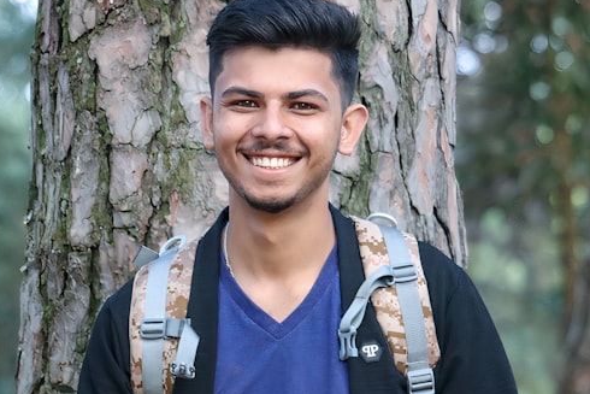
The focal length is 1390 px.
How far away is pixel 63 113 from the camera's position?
9.79ft

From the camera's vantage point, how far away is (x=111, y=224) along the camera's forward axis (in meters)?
2.88

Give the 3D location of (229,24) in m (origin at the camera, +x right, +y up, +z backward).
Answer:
(-0.11, 0.29, -2.30)

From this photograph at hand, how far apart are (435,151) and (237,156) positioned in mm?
865

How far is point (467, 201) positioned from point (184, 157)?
667 centimetres

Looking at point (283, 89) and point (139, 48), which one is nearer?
point (283, 89)

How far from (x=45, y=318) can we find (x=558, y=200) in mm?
6113

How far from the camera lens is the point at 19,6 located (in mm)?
15179

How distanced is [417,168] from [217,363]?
880 millimetres

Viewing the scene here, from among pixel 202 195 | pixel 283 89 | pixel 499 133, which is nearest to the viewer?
pixel 283 89

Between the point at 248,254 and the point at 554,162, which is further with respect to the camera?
the point at 554,162

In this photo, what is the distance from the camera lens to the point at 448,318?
7.39 feet

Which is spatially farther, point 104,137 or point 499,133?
point 499,133

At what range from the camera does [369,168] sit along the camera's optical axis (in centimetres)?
292

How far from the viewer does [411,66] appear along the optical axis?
9.84 feet

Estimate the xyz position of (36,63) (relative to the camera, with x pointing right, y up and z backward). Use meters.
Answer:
(-0.58, 0.30, -3.12)

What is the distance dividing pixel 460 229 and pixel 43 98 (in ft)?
3.24

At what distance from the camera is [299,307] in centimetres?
231

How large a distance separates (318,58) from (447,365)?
549mm

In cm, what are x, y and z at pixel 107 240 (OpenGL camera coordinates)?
(-39, -9, -288)

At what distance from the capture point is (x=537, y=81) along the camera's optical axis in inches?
341

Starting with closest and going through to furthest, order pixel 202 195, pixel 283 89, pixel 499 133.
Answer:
pixel 283 89
pixel 202 195
pixel 499 133

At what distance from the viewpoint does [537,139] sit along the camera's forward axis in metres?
8.82
